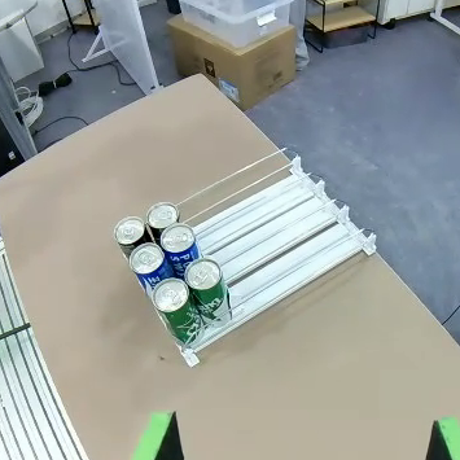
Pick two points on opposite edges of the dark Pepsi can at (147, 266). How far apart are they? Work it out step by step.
Actual span ~ 4.7 cm
Endpoints: (136, 274), (164, 257)
Apparent span = sqrt((164 - 136)**2 + (274 - 257)**2) = 33 px
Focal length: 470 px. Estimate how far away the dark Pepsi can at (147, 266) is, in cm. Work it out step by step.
Depth = focal length * actual span / apparent span = 470 * 4.7 / 33 = 66.9 cm
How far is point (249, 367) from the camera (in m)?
0.724
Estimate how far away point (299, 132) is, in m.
2.173
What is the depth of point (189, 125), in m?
0.976
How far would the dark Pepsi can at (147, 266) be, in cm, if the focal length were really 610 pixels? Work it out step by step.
Depth = focal length * actual span / apparent span = 610 * 4.7 / 33 = 86.9 cm
